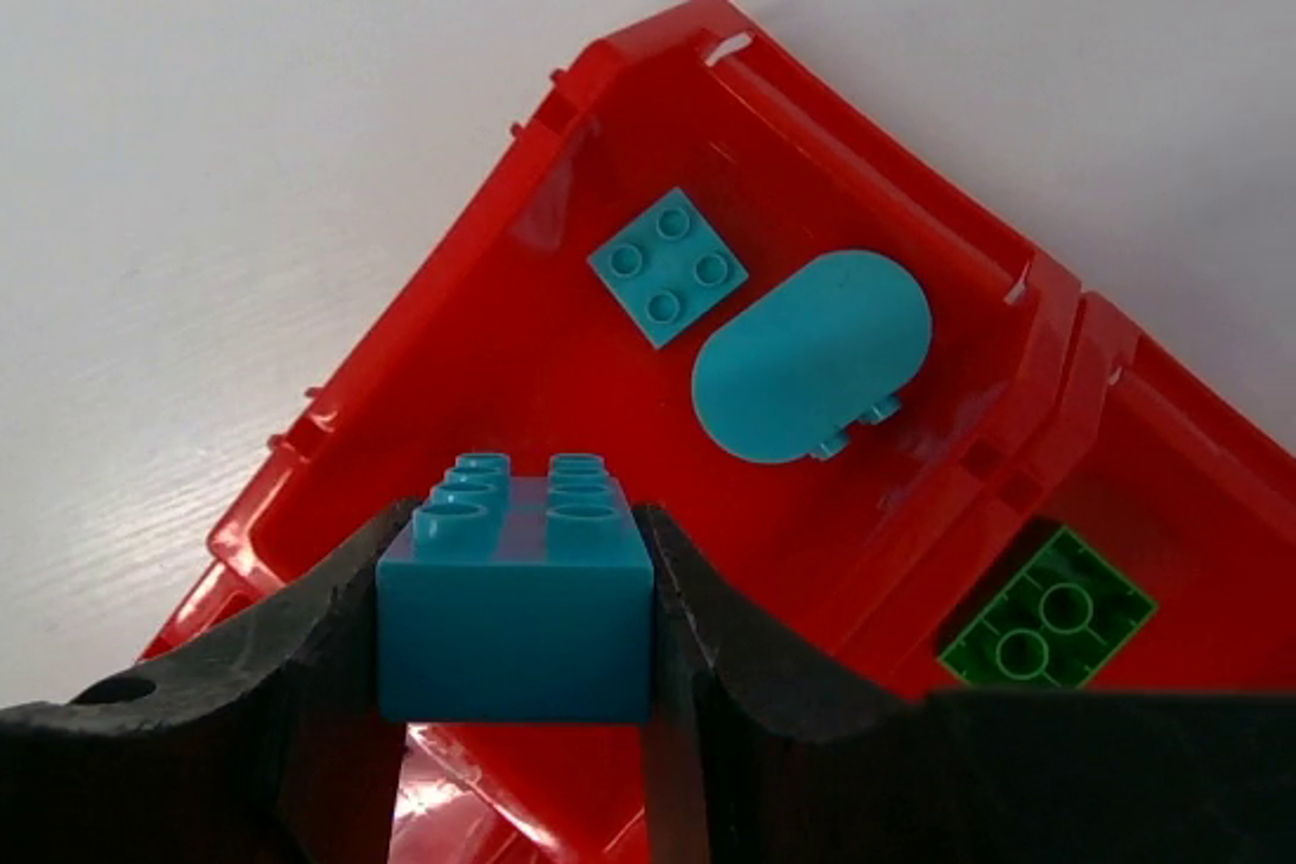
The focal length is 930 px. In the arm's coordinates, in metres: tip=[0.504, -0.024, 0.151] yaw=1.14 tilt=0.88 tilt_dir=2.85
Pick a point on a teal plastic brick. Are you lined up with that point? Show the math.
Teal plastic brick: pixel (511, 614)
Going straight down, the gripper lands at: (526, 525)
Error right in the image ≈ 0.007 m
Error up in the image ≈ -0.005 m
Image right, in the arm's axes = (cos(yaw), sin(yaw)) = (cos(1.14), sin(1.14)) = (0.418, 0.909)
Image up, in the arm's axes = (-sin(yaw), cos(yaw)) = (-0.909, 0.418)
Move = error right * image right + error up * image up = 0.007 * (0.418, 0.909) + (-0.005) * (-0.909, 0.418) = (0.007, 0.004) m
New position = tip + move = (0.504, -0.024) + (0.007, 0.004) = (0.511, -0.020) m
Length of the move = sqrt(0.007^2 + 0.004^2) = 0.008 m
Lined up (within 0.02 m)? 0.008 < 0.02, so yes
